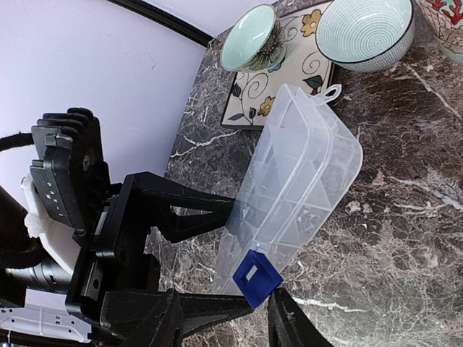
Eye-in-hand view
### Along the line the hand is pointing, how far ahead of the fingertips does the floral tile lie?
26.7 centimetres more.

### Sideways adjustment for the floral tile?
That's 10.5 centimetres to the right.

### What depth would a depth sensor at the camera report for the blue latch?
Looks like 9.4 centimetres.

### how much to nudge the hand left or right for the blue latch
That's 1.2 centimetres to the right.

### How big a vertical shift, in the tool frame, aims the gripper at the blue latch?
Shift 0.9 centimetres up to line up.

